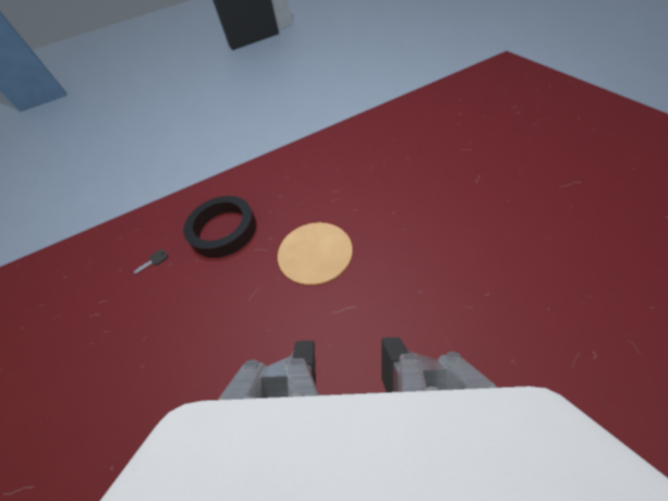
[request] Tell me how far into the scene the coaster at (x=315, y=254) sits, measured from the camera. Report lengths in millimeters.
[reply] Its depth is about 425 mm.
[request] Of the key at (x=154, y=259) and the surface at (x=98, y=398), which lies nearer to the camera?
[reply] the surface at (x=98, y=398)
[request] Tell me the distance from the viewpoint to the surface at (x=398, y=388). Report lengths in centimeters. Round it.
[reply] Roughly 10 cm.
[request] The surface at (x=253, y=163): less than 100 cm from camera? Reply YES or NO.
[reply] YES.
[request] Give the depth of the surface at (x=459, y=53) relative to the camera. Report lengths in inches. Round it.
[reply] Depth: 79 in.
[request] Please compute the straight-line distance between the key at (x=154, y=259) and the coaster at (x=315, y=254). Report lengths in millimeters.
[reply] Straight line: 243 mm.
